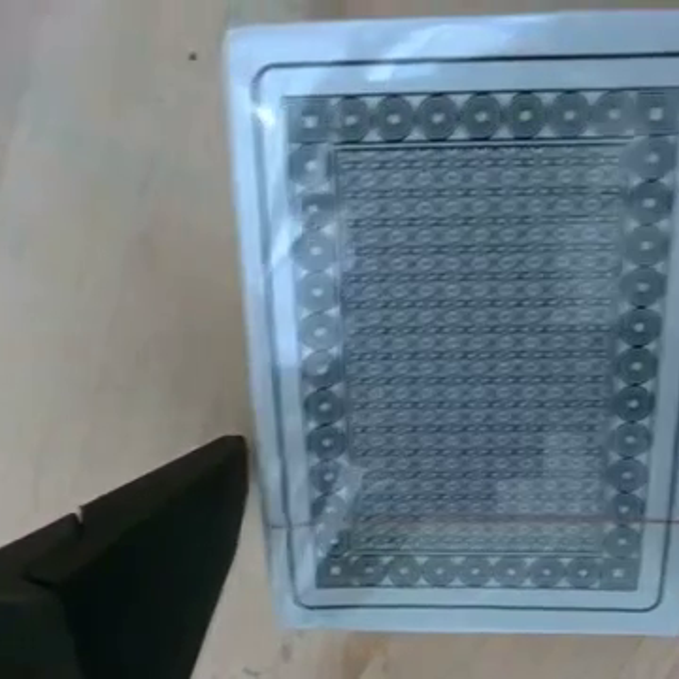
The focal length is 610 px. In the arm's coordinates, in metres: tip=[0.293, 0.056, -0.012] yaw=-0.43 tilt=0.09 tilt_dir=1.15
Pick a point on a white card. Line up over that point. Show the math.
White card: at (478, 321)
Spot straight below the gripper: (453, 452)
Gap right in the picture ≈ 0.001 m
Gap up in the picture ≈ 0.028 m
Picture right, in the arm's axes = (cos(yaw), sin(yaw)) = (cos(-0.43), sin(-0.43)) = (0.909, -0.417)
Picture up, in the arm's axes = (-sin(yaw), cos(yaw)) = (0.417, 0.909)
Move = gap right × picture right + gap up × picture up = 0.001 × (0.909, -0.417) + 0.028 × (0.417, 0.909) = (0.013, 0.025) m
Goal = tip + move = (0.293, 0.056) + (0.013, 0.025) = (0.306, 0.081) m
Distance to move = √(0.013² + 0.025²) = 0.028 m
Lined up to begin with (within 0.02 m)? 0.028 ≥ 0.02, so no
